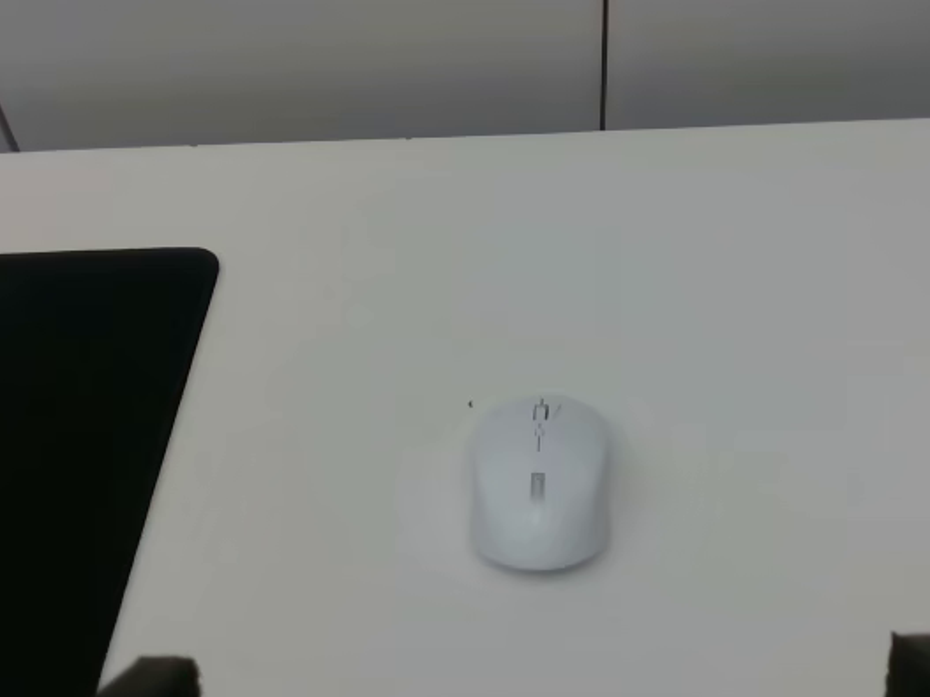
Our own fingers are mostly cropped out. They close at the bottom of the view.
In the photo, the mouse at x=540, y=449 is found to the right of the gripper.
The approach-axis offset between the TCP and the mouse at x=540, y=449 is 33.2 cm.
